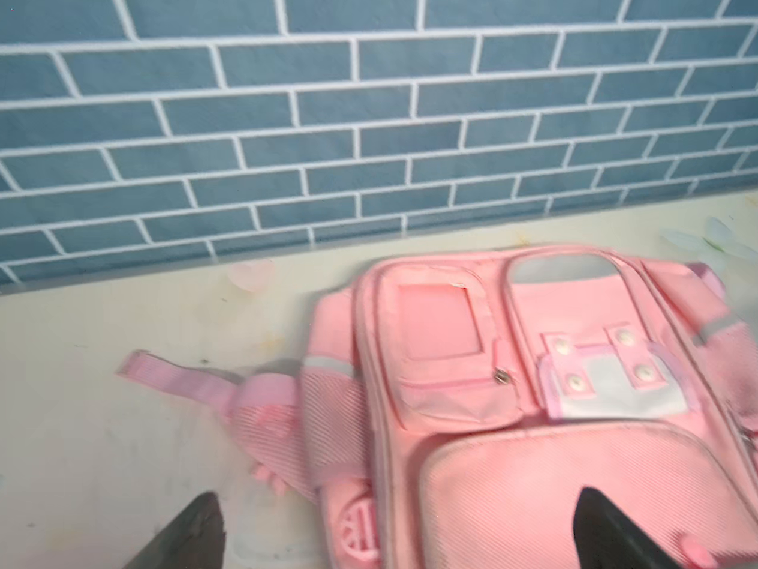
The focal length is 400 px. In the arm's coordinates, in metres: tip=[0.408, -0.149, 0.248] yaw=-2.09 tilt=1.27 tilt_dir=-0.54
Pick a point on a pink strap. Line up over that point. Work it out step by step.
Pink strap: at (195, 385)
Where the gripper would land: below the image
Gap right in the image ~ -0.165 m
Gap up in the image ~ 0.176 m
Image right, in the arm's axes = (cos(yaw), sin(yaw)) = (cos(-2.09), sin(-2.09)) = (-0.496, -0.868)
Image up, in the arm's axes = (-sin(yaw), cos(yaw)) = (0.868, -0.496)
Move = gap right * image right + gap up * image up = -0.165 * (-0.496, -0.868) + 0.176 * (0.868, -0.496) = (0.235, 0.056) m
Goal = tip + move = (0.408, -0.149) + (0.235, 0.056) = (0.643, -0.093) m
Length of the move = sqrt(0.235**2 + 0.056**2) = 0.242 m
Lined up to begin with (within 0.02 m)? 0.242 >= 0.02, so no
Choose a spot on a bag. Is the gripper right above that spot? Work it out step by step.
Bag: at (507, 380)
Where the gripper would land: below the image
Gap right in the image ~ 0.111 m
Gap up in the image ~ 0.154 m
Image right, in the arm's axes = (cos(yaw), sin(yaw)) = (cos(-2.09), sin(-2.09)) = (-0.496, -0.868)
Image up, in the arm's axes = (-sin(yaw), cos(yaw)) = (0.868, -0.496)
Move = gap right * image right + gap up * image up = 0.111 * (-0.496, -0.868) + 0.154 * (0.868, -0.496) = (0.079, -0.173) m
Goal = tip + move = (0.408, -0.149) + (0.079, -0.173) = (0.487, -0.322) m
Length of the move = sqrt(0.079**2 + (-0.173)**2) = 0.190 m
Lined up (within 0.02 m)? 0.190 >= 0.02, so no
